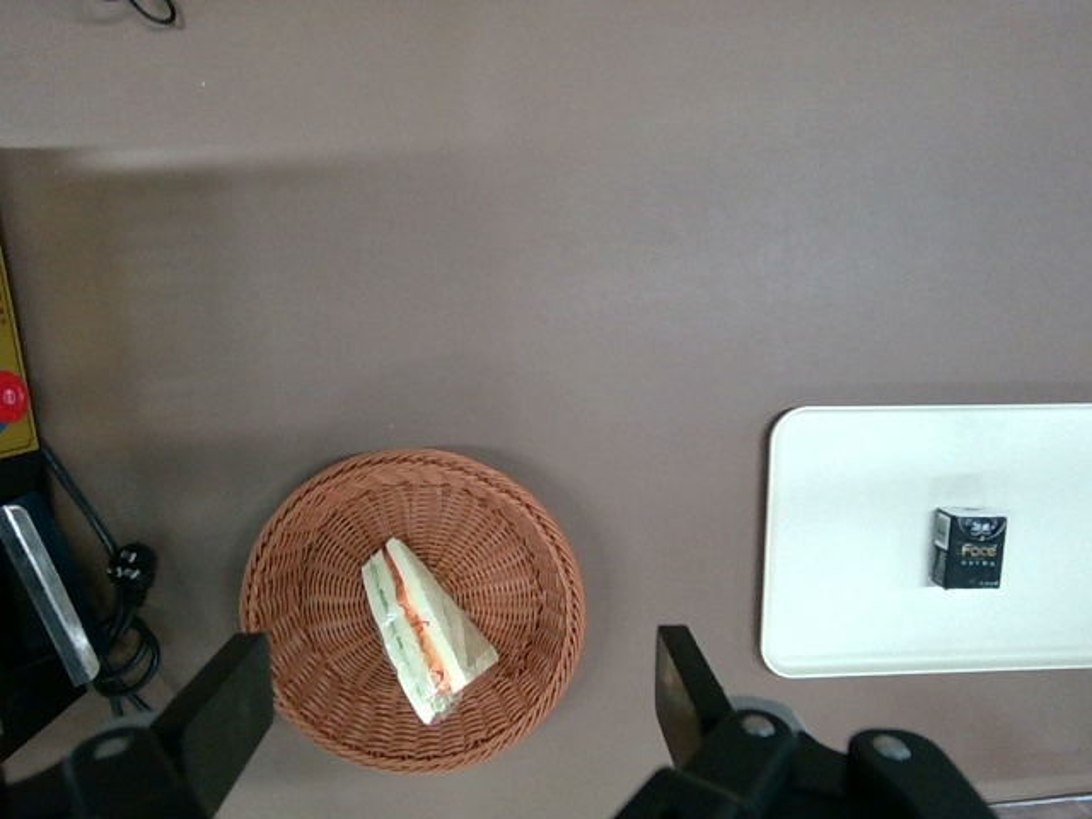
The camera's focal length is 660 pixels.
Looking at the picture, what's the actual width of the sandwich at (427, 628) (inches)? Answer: roughly 2.6 inches
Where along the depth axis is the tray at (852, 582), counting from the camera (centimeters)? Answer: roughly 63.3 centimeters
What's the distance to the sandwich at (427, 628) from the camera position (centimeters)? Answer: roughly 52.2 centimeters
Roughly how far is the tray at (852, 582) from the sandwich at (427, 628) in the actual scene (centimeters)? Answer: roughly 40.3 centimeters
